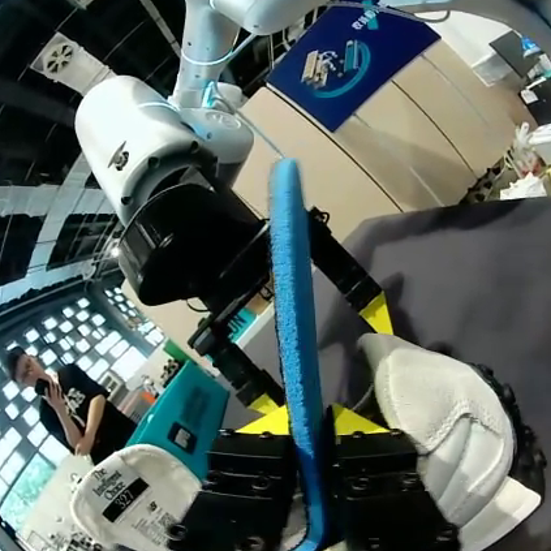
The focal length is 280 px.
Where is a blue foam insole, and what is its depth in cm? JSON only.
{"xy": [288, 218], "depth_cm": 8.4}
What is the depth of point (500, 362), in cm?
16.6
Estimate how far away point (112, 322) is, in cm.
562.8
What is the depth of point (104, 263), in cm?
574.6
